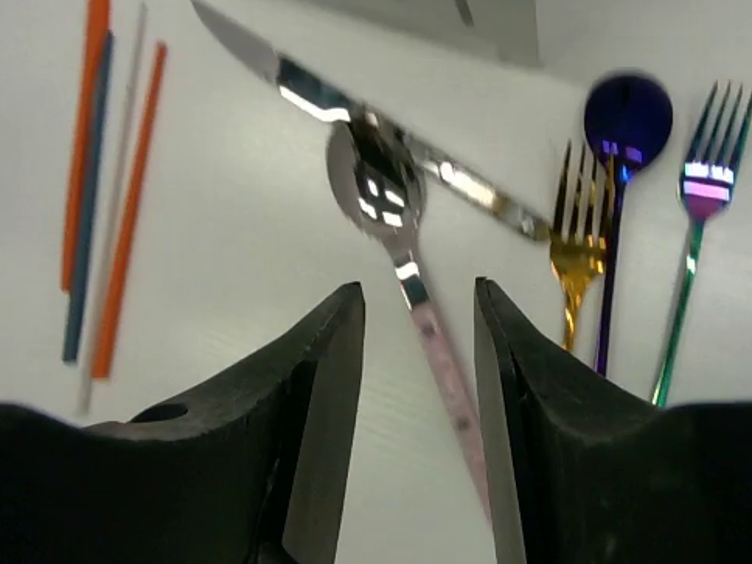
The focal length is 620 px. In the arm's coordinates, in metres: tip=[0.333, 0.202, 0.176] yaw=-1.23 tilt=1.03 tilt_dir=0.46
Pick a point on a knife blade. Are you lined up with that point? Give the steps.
Knife blade: pixel (317, 97)
Where the gripper would land if lowered straight down: (493, 296)
Gap right in the picture ≈ -0.088 m
Gap up in the picture ≈ 0.104 m
Picture right, in the arm's axes = (cos(yaw), sin(yaw)) = (cos(-1.23), sin(-1.23)) = (0.334, -0.942)
Picture up, in the arm's axes = (-sin(yaw), cos(yaw)) = (0.942, 0.334)
Move = gap right × picture right + gap up × picture up = -0.088 × (0.334, -0.942) + 0.104 × (0.942, 0.334) = (0.069, 0.118) m
Target = tip + move = (0.333, 0.202) + (0.069, 0.118) = (0.402, 0.320) m
Length of the move = √(0.069² + 0.118²) = 0.137 m
Lined up (within 0.02 m)? 0.137 ≥ 0.02, so no
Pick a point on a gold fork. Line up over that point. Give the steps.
Gold fork: pixel (577, 249)
Where the gripper would land if lowered straight down: (493, 296)
Gap right in the picture ≈ 0.040 m
Gap up in the picture ≈ 0.021 m
Picture right, in the arm's axes = (cos(yaw), sin(yaw)) = (cos(-1.23), sin(-1.23)) = (0.334, -0.942)
Picture up, in the arm's axes = (-sin(yaw), cos(yaw)) = (0.942, 0.334)
Move = gap right × picture right + gap up × picture up = 0.040 × (0.334, -0.942) + 0.021 × (0.942, 0.334) = (0.033, -0.031) m
Target = tip + move = (0.333, 0.202) + (0.033, -0.031) = (0.366, 0.171) m
Length of the move = √(0.033² + (-0.031)²) = 0.045 m
Lined up before moving (within 0.02 m)? 0.045 ≥ 0.02, so no
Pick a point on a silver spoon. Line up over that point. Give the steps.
Silver spoon: pixel (376, 185)
Where the gripper would land if lowered straight down: (493, 296)
Gap right in the picture ≈ -0.051 m
Gap up in the picture ≈ 0.052 m
Picture right, in the arm's axes = (cos(yaw), sin(yaw)) = (cos(-1.23), sin(-1.23)) = (0.334, -0.942)
Picture up, in the arm's axes = (-sin(yaw), cos(yaw)) = (0.942, 0.334)
Move = gap right × picture right + gap up × picture up = -0.051 × (0.334, -0.942) + 0.052 × (0.942, 0.334) = (0.032, 0.065) m
Target = tip + move = (0.333, 0.202) + (0.032, 0.065) = (0.365, 0.267) m
Length of the move = √(0.032² + 0.065²) = 0.072 m
Lined up before moving (within 0.02 m)? 0.072 ≥ 0.02, so no
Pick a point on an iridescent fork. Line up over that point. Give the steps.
Iridescent fork: pixel (707, 179)
Where the gripper would land if lowered straight down: (493, 296)
Gap right in the picture ≈ 0.098 m
Gap up in the picture ≈ 0.050 m
Picture right, in the arm's axes = (cos(yaw), sin(yaw)) = (cos(-1.23), sin(-1.23)) = (0.334, -0.942)
Picture up, in the arm's axes = (-sin(yaw), cos(yaw)) = (0.942, 0.334)
Move = gap right × picture right + gap up × picture up = 0.098 × (0.334, -0.942) + 0.050 × (0.942, 0.334) = (0.080, -0.076) m
Target = tip + move = (0.333, 0.202) + (0.080, -0.076) = (0.413, 0.126) m
Length of the move = √(0.080² + (-0.076)²) = 0.110 m
Lined up before moving (within 0.02 m)? 0.110 ≥ 0.02, so no
